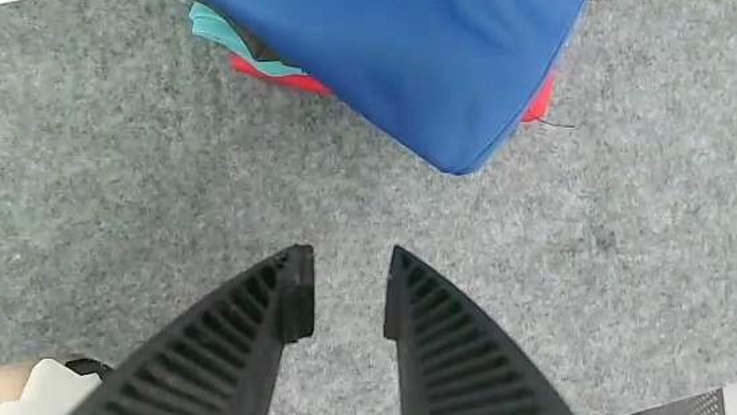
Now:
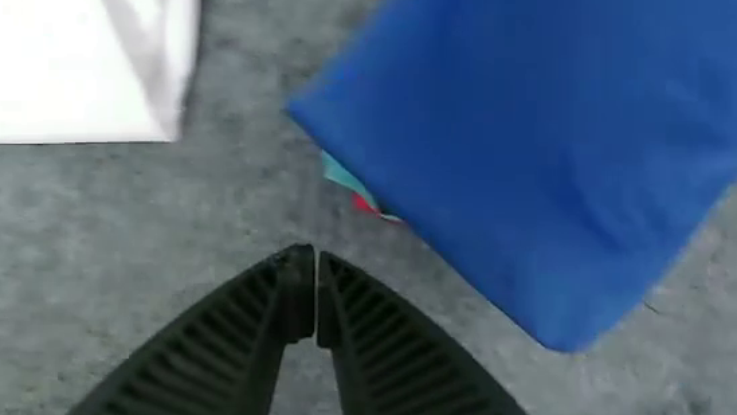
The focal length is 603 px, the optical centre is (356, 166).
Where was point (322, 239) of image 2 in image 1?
[204, 111]
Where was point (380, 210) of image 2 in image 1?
[259, 58]
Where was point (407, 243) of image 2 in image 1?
[297, 107]
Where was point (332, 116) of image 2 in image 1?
out of view
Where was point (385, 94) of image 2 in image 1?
out of view
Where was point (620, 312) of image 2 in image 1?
[511, 118]
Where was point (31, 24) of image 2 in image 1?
out of view
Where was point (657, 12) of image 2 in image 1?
out of view
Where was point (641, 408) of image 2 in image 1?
[551, 248]
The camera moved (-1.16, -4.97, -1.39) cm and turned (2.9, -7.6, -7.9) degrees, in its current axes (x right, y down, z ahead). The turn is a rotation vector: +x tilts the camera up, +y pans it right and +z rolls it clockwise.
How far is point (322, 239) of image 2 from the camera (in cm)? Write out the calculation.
In image 1: (204, 111)
Lens distortion: small
Without the rotation = (204, 111) rotated by (-2.9, 7.6, 7.9) degrees = (294, 128)
Shift in y = 128 − 239 = -111 px
Pixels from centre = 128 − 166 = -38 px
Depth = (focal length × move down − pixels from centre × move ahead) ÷ shift = (603 × (-4.97) − (-38) × (-1.39)) ÷ (-111) = (-2996.91 − 52.82) ÷ (-111) = -3049.73 ÷ (-111) = 27.5 cm
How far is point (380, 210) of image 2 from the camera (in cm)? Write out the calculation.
In image 1: (259, 58)
Lens distortion: small
Without the rotation = (259, 58) rotated by (-2.9, 7.6, 7.9) degrees = (353, 84)
Shift in y = 84 − 210 = -126 px
Pixels from centre = 84 − 166 = -82 px
Depth = (focal length × move down − pixels from centre × move ahead) ÷ shift = (603 × (-4.97) − (-82) × (-1.39)) ÷ (-126) = (-2996.91 − 113.98) ÷ (-126) = -3110.89 ÷ (-126) = 24.7 cm
